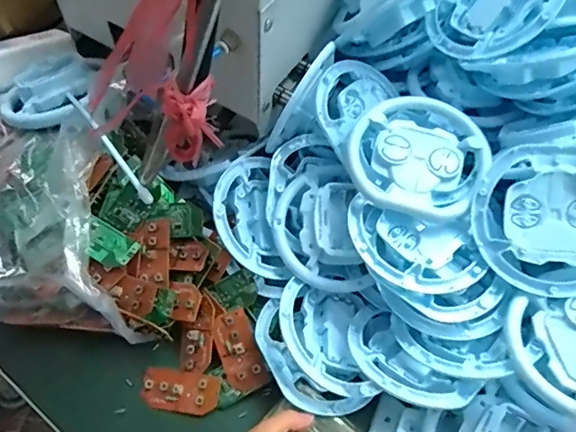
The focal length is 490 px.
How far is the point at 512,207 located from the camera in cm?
33.7

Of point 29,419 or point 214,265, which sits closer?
point 214,265

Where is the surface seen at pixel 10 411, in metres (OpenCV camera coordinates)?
(-0.581, 0.409, 1.027)

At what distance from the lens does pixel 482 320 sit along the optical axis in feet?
1.130

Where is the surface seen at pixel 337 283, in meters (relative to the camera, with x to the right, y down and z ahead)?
(0.039, 0.052, 0.383)

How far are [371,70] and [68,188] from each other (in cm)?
26.1

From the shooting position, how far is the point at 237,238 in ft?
1.281

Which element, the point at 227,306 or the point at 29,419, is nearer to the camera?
the point at 227,306

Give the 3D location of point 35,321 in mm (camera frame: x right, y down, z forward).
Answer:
(-198, 83, 386)

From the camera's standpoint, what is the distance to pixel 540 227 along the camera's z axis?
1.093 ft

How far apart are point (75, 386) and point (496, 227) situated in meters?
0.339

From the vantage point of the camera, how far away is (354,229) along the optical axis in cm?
35.2

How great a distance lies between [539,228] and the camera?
333mm

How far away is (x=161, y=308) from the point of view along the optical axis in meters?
0.378

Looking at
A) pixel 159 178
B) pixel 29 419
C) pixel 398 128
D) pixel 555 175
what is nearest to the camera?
pixel 555 175

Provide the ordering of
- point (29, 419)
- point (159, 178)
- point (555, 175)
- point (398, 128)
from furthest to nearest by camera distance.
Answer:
point (29, 419)
point (159, 178)
point (398, 128)
point (555, 175)

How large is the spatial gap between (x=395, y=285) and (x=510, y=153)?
4.73 inches

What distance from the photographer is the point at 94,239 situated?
382mm

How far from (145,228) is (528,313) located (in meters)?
0.295

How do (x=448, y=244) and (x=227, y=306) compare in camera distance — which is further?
(x=227, y=306)

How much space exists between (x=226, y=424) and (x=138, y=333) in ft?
0.317

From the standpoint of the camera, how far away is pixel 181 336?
0.395m

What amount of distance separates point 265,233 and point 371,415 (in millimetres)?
166
